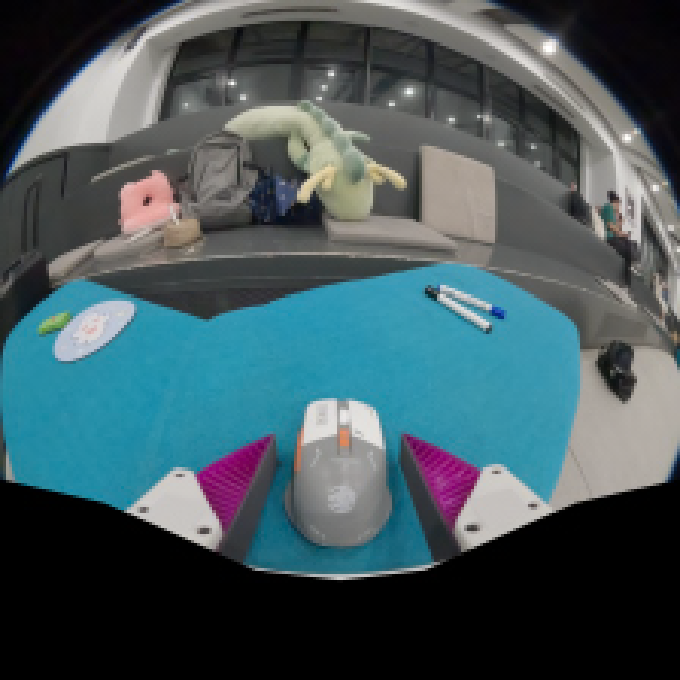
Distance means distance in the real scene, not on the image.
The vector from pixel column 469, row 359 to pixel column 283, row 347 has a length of 9.4 inches.
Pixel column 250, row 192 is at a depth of 35.2 inches.
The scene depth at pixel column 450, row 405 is 9.9 inches.
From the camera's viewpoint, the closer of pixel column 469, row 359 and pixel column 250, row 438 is pixel column 250, row 438.
